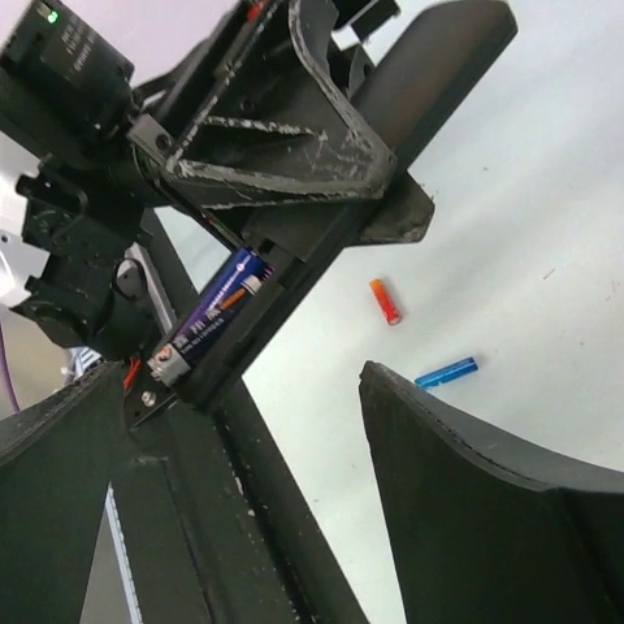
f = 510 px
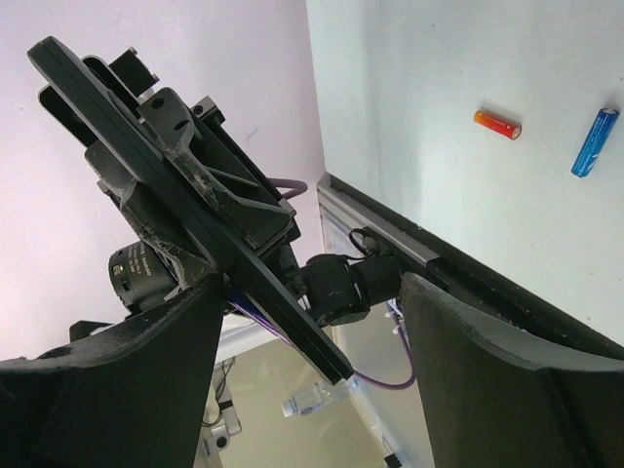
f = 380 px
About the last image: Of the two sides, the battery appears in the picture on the right.
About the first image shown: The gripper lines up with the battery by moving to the left.
